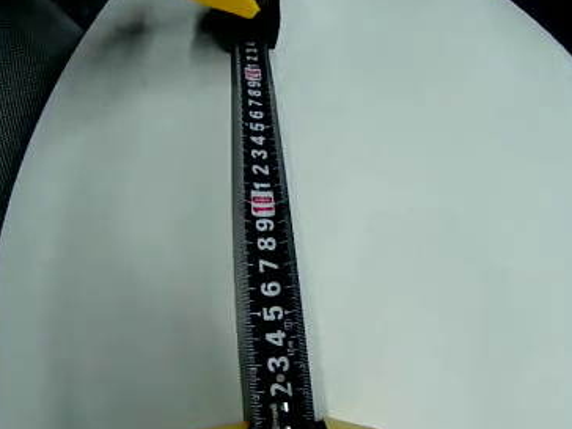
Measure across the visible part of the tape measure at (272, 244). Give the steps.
Real size ≈ 2.4 cm
Edge pixels: (236, 248), (293, 242)
Size in pixels = sqrt((293 - 236)^2 + (248 - 242)^2) = 57 px
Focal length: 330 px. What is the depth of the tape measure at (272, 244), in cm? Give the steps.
Distance = focal length * real size / size in pixels = 330 * 2.4 / 57 = 13.9 cm
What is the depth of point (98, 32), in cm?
24.2
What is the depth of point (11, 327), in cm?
14.0
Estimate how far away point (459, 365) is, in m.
0.129
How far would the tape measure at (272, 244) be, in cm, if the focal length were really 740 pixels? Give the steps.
Distance = focal length * real size / size in pixels = 740 * 2.4 / 57 = 31.2 cm
